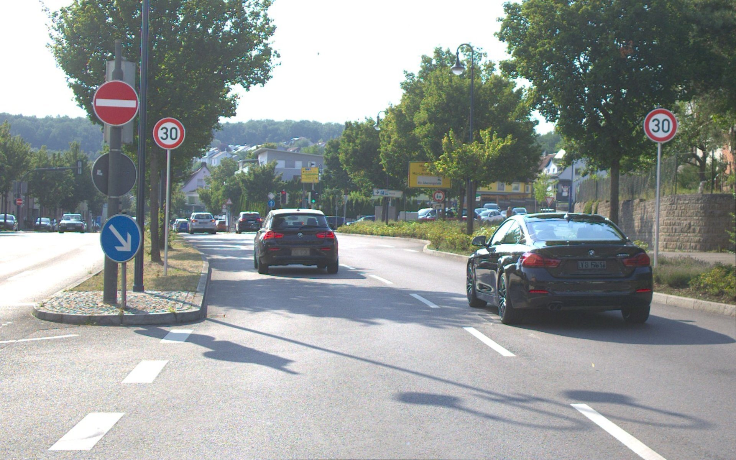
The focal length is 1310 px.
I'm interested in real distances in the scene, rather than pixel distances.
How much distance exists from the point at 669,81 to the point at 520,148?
18762mm

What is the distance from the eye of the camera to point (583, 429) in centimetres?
886

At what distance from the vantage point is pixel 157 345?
13917mm

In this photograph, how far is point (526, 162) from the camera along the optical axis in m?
51.1

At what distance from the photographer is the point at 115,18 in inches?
1100

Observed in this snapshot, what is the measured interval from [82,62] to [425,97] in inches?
1374

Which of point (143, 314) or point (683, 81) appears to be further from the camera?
point (683, 81)

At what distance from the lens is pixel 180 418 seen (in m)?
9.29

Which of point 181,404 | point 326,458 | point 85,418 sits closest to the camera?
point 326,458

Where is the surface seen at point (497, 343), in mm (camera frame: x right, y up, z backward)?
(1445, -1283, -14348)

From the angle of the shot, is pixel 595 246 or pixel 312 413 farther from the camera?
pixel 595 246

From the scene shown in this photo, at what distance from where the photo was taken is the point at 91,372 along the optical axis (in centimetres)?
1174

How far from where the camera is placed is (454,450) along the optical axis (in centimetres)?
814

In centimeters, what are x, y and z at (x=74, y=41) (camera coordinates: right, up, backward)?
(-653, 410, -2947)

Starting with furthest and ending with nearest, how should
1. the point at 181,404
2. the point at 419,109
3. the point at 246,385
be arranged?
1. the point at 419,109
2. the point at 246,385
3. the point at 181,404

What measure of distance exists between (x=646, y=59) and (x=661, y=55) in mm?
318

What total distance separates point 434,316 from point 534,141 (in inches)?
1340

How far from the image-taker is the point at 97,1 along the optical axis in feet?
94.2

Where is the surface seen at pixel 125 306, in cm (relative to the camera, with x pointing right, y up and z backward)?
(-311, -104, -1698)

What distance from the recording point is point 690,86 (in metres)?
25.0

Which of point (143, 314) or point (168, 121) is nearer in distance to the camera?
point (143, 314)

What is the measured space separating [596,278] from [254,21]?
1513 centimetres

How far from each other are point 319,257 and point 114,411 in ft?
61.3
